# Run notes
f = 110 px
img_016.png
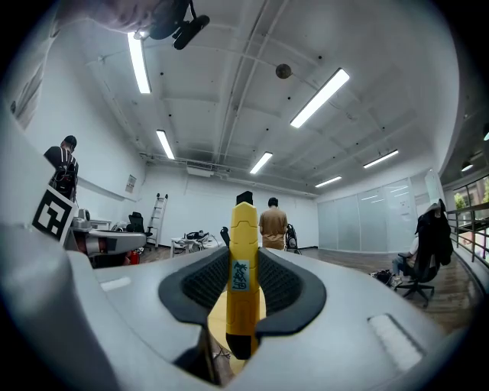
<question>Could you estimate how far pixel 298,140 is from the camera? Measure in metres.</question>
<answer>approx. 2.49 m</answer>
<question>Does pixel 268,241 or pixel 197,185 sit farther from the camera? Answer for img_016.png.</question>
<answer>pixel 197,185</answer>
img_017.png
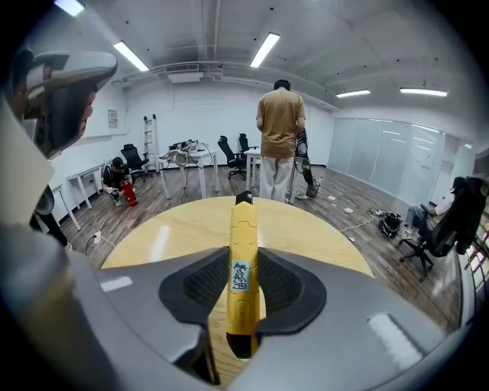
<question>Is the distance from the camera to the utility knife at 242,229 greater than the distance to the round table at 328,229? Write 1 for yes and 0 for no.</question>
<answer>0</answer>
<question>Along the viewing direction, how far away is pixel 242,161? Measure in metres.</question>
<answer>approx. 2.46 m</answer>
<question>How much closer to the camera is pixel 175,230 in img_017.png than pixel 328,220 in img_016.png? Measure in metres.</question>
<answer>3.56 m</answer>
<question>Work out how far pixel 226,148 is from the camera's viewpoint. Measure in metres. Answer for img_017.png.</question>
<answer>approx. 2.41 m</answer>
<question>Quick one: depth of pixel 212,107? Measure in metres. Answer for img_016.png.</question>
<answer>approx. 1.86 m</answer>
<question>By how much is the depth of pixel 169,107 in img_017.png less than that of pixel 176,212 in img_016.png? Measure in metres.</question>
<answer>0.94 m</answer>
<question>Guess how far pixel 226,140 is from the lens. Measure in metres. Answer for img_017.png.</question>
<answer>approx. 2.45 m</answer>
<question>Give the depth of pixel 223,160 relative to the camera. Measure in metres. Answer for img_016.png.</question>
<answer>approx. 3.43 m</answer>
